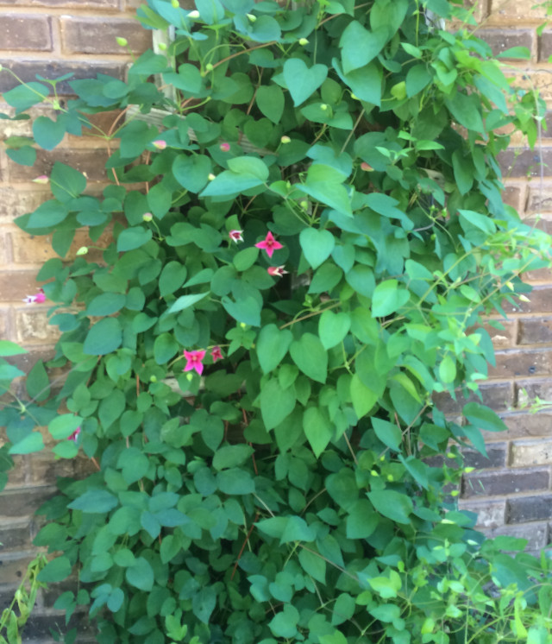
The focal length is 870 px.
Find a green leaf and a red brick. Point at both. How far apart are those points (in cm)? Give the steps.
Green leaf: pixel (275, 403), depth ~ 164.3 cm
Red brick: pixel (66, 157), depth ~ 177.9 cm
Offset in the image plane ~ 65.2 cm
Depth offset = 177.9 - 164.3 = 13.6 cm
Distance = sqrt(offset in the image plane**2 + depth offset**2) = sqrt(65.2**2 + 13.6**2) = 66.6 cm
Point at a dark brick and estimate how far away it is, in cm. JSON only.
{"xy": [102, 35], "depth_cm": 173.0}
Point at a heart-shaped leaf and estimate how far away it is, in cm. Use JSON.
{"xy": [303, 78], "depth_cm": 156.1}
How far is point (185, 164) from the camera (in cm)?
162.2
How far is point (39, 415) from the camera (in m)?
1.743
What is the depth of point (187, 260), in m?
1.714
